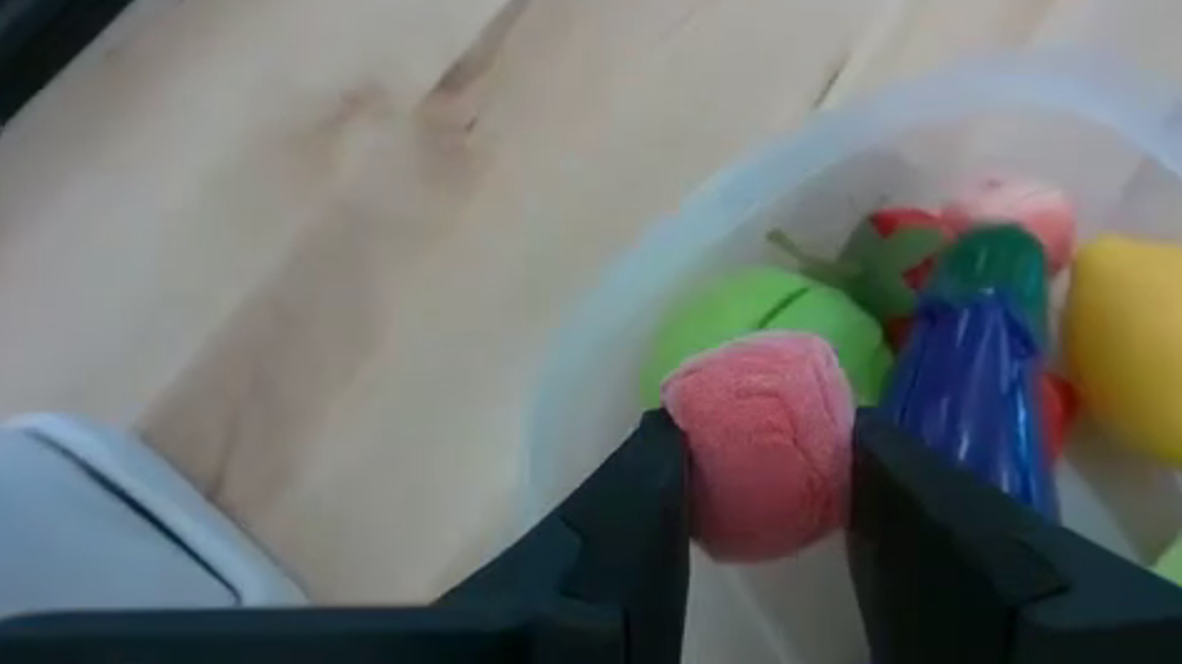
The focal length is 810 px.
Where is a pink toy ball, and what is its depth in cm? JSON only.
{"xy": [760, 401], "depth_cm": 9.8}
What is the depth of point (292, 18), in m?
0.24
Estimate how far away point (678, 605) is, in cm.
8.3
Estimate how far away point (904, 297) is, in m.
0.17
